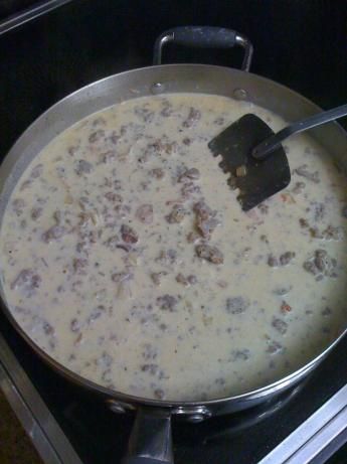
Range to the meat chunk @ (x=321, y=265)? 84.6 cm
The pan handle @ (x=203, y=40) from the point at (x=162, y=374), distance? 34.1 cm
Can you tell how far the pan handle @ (x=203, y=40) is from the camera? 92.0 cm
Give me the range from the camera to the point at (x=341, y=19). 103.0 cm
Give me the range from the camera to the spatula slotted head @ (x=254, y=169). 90.0 cm
